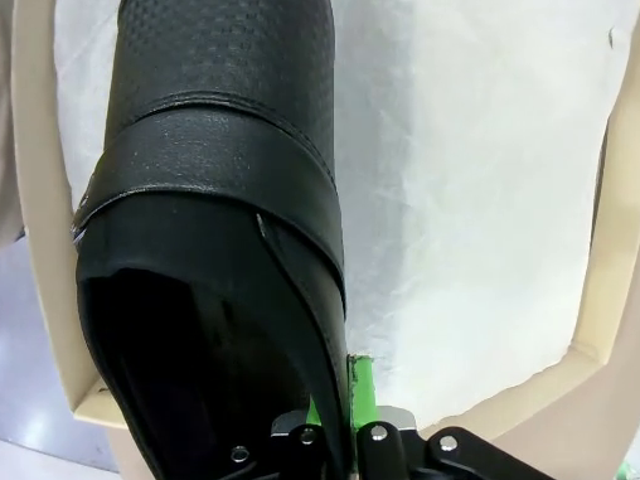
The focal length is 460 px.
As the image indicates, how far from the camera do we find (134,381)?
0.113 m

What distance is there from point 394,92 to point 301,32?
97mm

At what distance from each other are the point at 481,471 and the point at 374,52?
172mm

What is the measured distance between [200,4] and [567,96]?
0.817 feet

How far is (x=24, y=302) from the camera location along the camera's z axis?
1.475m

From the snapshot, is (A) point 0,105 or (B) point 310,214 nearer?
(B) point 310,214

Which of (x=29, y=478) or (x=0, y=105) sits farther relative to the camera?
(x=29, y=478)

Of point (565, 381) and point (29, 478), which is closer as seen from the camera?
point (565, 381)

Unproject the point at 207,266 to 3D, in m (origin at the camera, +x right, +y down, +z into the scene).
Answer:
(-0.020, 0.005, 0.082)

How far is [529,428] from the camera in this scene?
0.403 meters

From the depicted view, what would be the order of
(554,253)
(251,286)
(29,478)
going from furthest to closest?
(29,478)
(554,253)
(251,286)

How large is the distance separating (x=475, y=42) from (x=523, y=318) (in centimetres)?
19.3

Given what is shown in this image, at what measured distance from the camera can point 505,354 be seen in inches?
11.77

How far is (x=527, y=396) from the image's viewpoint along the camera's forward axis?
12.06 inches

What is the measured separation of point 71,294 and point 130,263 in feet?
0.781

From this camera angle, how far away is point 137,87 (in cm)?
10.1

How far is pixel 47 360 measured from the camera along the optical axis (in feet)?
5.107

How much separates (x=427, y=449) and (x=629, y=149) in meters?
0.313

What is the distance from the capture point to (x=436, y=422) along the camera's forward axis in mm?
271

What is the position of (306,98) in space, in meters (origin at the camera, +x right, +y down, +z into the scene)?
(-0.004, -0.034, 0.109)

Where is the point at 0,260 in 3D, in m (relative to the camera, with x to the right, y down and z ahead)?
(-1.188, 0.073, 1.413)

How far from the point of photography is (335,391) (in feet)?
0.323

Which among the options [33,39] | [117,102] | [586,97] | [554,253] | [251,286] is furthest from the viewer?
[554,253]
